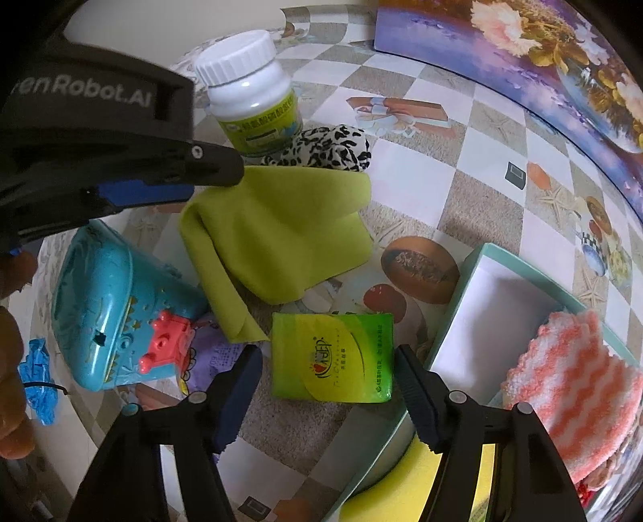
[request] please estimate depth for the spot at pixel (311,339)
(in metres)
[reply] 0.116 m
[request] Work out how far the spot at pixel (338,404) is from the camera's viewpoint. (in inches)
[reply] 5.2 in
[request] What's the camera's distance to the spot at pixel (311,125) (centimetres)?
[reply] 18.1 cm
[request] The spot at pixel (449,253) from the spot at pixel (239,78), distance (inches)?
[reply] 6.5 in
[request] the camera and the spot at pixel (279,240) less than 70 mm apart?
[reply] no
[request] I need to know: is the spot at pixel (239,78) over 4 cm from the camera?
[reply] yes
